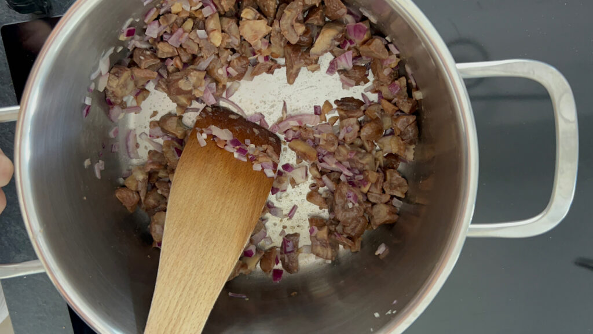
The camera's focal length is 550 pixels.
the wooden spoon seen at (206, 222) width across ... 2.1 in.
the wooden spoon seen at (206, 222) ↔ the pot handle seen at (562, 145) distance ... 8.1 in.
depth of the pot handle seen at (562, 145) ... 10.9 in.
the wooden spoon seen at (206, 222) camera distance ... 13.4 in.
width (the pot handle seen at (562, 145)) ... 3.4 in.
